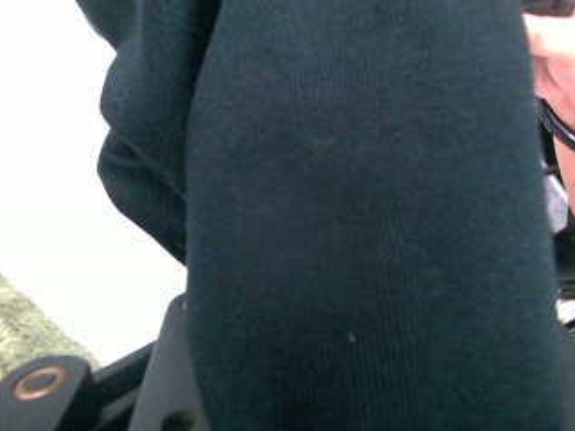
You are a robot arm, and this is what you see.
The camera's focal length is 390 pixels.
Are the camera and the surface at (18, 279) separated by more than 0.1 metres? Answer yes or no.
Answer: yes
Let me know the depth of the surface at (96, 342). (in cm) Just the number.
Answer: 26.9
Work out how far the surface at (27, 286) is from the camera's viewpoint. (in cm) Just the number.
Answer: 26.0
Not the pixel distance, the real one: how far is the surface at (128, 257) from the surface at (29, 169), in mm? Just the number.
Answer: 89
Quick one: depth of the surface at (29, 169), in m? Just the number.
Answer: 0.272
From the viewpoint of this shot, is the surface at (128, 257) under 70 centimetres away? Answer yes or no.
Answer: yes
